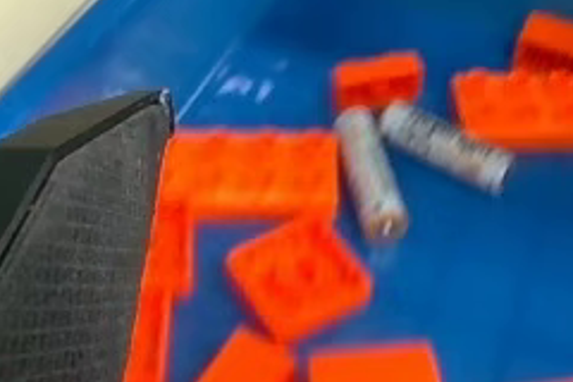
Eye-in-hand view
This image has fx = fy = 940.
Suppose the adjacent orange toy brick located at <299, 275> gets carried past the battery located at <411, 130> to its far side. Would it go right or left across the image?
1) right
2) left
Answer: 1) right
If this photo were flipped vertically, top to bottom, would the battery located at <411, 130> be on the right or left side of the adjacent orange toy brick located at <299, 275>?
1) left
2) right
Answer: 2) right
